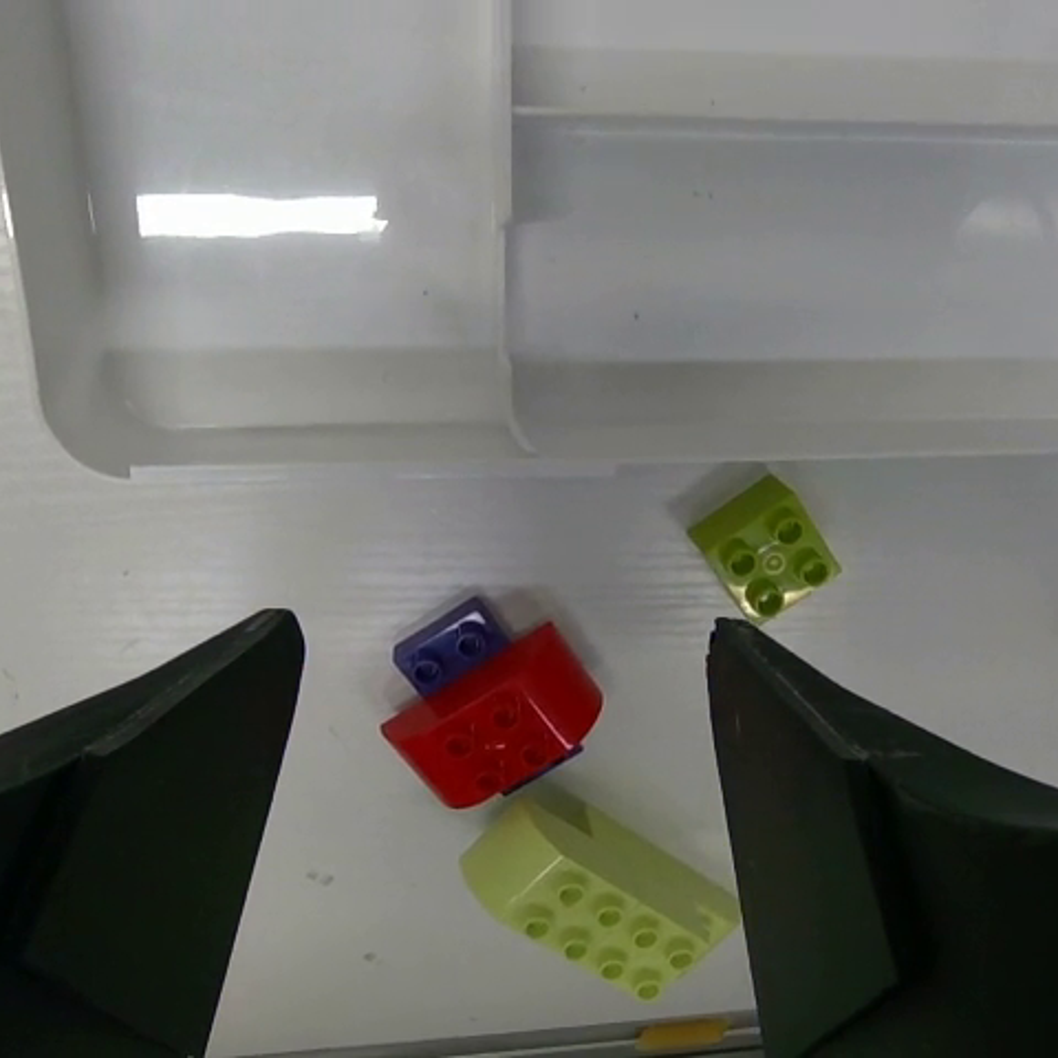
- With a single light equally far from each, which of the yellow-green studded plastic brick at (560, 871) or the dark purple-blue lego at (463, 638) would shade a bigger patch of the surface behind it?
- The yellow-green studded plastic brick.
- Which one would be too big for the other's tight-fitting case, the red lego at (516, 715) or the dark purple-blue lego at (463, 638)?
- The red lego.
